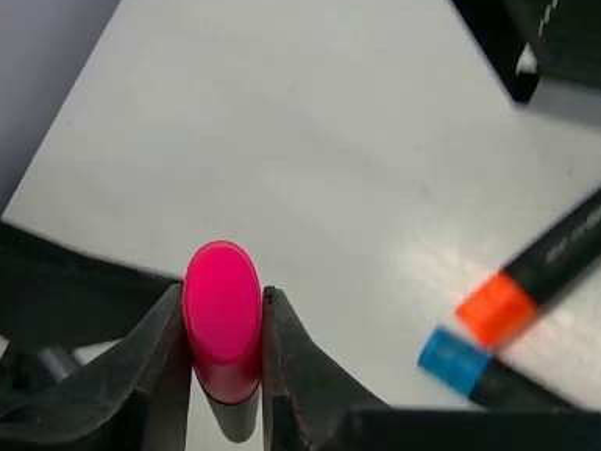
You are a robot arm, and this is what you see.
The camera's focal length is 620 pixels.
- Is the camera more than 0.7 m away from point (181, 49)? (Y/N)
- N
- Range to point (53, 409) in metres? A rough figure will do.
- approximately 0.07 m
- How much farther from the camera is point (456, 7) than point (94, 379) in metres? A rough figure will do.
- approximately 0.19 m
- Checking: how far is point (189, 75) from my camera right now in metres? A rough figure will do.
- approximately 0.53 m
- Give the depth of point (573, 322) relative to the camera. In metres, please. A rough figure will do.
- approximately 0.30 m
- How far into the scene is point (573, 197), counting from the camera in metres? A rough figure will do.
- approximately 0.32 m
